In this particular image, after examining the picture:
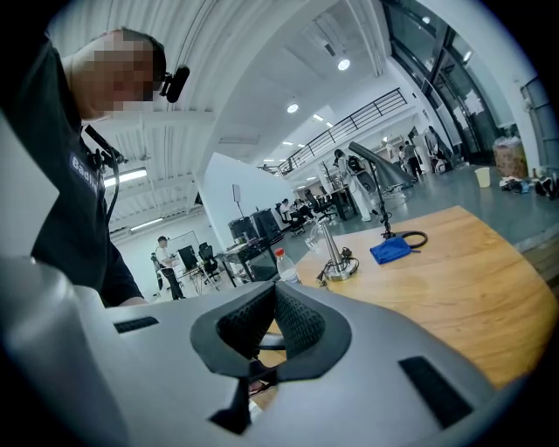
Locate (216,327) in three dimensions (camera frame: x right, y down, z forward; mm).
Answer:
(-30, 51, 49)

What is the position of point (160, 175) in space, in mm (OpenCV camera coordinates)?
(-2773, -1039, 2395)

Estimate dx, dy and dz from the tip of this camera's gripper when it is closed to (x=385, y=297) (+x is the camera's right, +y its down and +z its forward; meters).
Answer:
(0.322, 0.175, 0.188)

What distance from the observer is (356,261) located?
50.9 cm

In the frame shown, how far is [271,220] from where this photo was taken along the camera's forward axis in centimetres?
386.0

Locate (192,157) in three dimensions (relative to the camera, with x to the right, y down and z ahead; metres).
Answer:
(-1.908, -1.390, 2.467)

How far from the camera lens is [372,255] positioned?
519 millimetres

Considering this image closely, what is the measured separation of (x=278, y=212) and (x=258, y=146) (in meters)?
2.426

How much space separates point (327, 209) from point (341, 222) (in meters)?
0.796

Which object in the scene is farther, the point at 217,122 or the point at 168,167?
the point at 168,167

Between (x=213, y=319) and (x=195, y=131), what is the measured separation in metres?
2.747

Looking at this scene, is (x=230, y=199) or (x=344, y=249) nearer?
(x=344, y=249)

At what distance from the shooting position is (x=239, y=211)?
142.36 inches

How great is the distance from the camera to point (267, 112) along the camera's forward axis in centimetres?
303.2

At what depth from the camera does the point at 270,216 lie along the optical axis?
152.03 inches

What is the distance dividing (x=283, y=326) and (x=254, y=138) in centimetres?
481.4

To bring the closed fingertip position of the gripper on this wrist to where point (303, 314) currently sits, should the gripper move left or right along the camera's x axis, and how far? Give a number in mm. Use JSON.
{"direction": "right", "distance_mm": 22}

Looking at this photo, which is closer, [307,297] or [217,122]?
[307,297]

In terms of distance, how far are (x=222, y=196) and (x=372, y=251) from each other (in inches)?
138.05

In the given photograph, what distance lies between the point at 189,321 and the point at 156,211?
5150 mm

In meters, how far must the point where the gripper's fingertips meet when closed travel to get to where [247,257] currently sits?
1.657

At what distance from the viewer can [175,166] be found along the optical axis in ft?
7.971

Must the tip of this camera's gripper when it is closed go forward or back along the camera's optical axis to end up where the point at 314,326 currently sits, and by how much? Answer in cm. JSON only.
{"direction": "back", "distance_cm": 4.5}

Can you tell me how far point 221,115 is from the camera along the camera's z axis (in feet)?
5.042

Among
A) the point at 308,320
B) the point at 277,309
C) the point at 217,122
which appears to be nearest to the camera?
the point at 308,320

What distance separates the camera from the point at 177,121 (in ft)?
4.185

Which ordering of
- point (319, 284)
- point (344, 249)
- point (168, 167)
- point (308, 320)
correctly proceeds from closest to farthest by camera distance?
point (308, 320) < point (319, 284) < point (344, 249) < point (168, 167)
